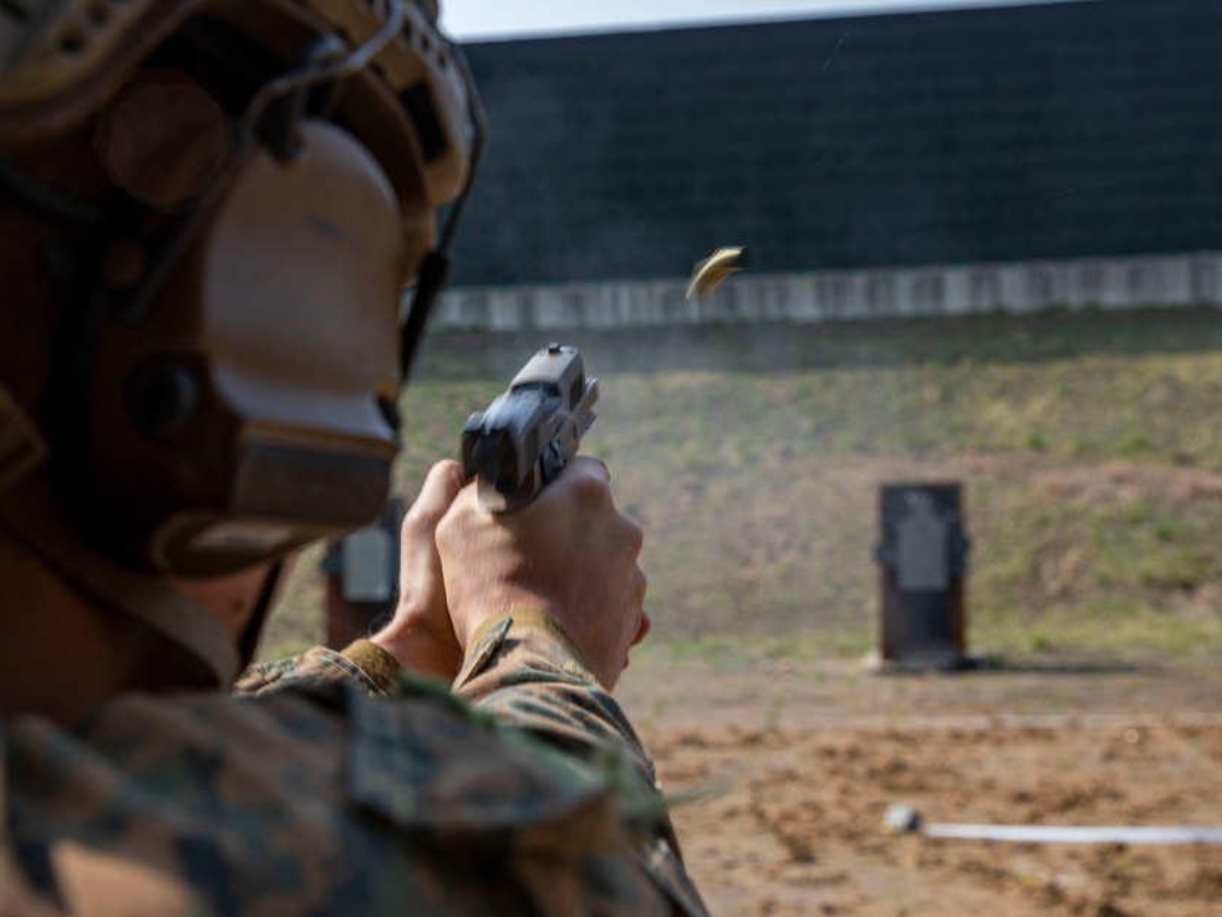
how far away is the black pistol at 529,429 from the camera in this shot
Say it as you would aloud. one hundred thirteen centimetres
